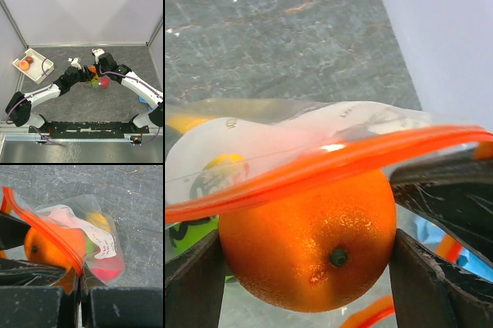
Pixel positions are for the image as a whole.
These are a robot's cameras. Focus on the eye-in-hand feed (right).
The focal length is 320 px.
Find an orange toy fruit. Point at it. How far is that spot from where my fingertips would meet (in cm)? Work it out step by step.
Where the fingertips would meet: at (308, 236), depth ≈ 14.9 cm
Orange toy fruit: at (308, 240), depth ≈ 10.8 cm
Forward = object depth - fingertip depth = 10.8 - 14.9 = -4.1 cm
Right of the fingertips ≈ 0.1 cm
Down from the fingertips ≈ -0.4 cm
Distance = √(forward² + right² + down²) = √((-4.1)² + 0.1² + (-0.4)²) = 4.1 cm
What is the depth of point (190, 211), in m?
0.105
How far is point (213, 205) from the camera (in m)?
0.104
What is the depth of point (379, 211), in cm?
11.7
